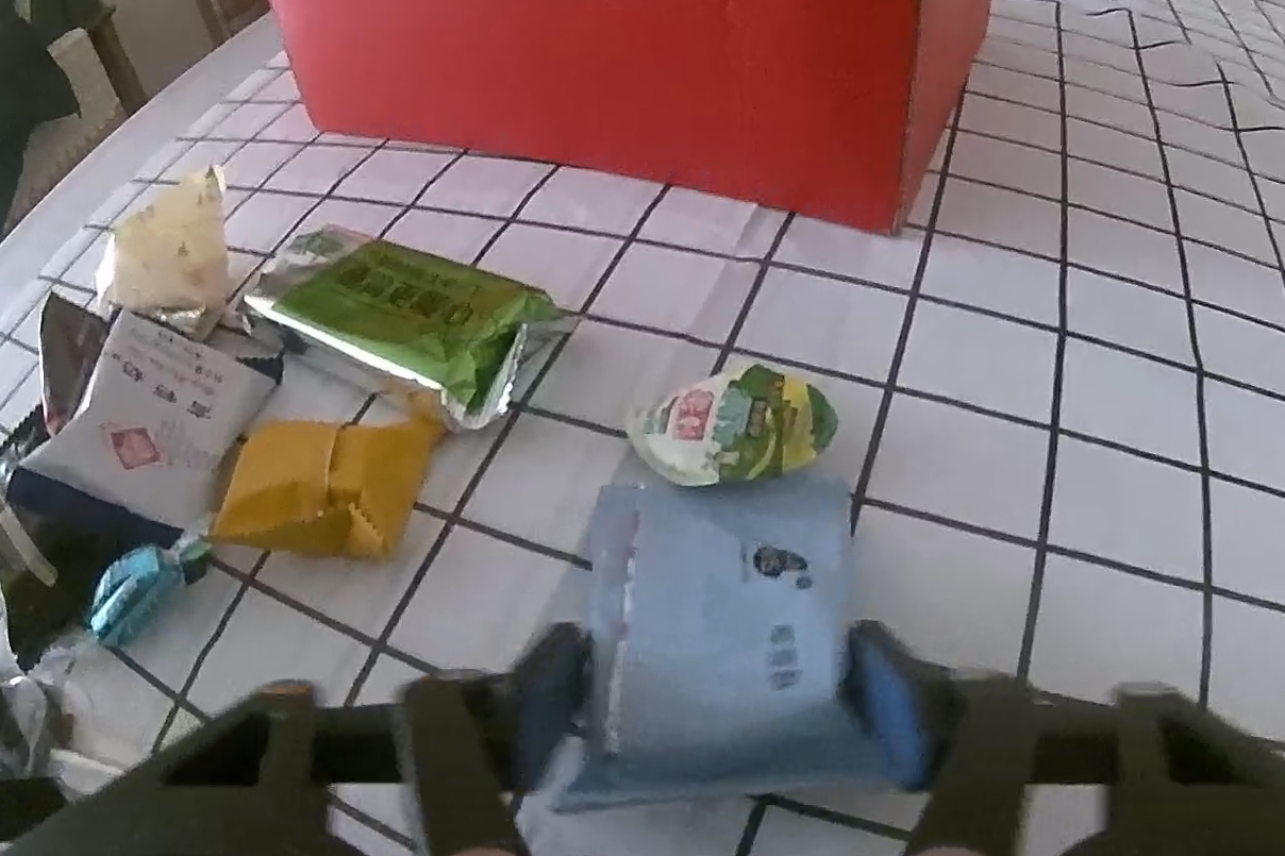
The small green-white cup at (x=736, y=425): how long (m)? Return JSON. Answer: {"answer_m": 0.047}
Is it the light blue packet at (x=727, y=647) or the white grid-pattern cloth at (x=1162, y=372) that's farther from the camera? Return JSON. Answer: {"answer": "white grid-pattern cloth"}
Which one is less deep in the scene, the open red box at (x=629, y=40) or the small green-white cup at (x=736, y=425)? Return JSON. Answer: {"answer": "small green-white cup"}
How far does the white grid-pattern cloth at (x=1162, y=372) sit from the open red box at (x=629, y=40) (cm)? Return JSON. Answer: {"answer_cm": 19.4}
